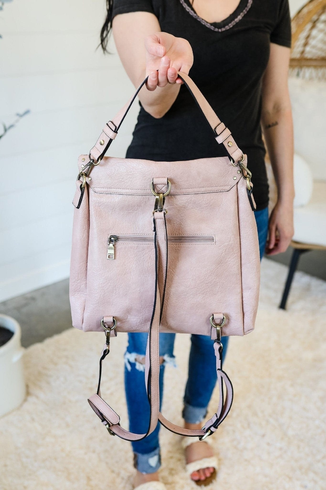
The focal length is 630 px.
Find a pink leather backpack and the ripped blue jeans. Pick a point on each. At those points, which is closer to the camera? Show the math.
Pink leather backpack: at (163, 254), depth ~ 125.0 cm
Ripped blue jeans: at (193, 384), depth ~ 176.6 cm
Comparison: 125.0 < 176.6
Closer: pink leather backpack
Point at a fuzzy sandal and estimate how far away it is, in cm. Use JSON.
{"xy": [200, 463], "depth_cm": 179.9}
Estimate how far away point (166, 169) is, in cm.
125.5
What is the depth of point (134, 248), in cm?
127.8
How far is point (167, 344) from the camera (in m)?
1.543
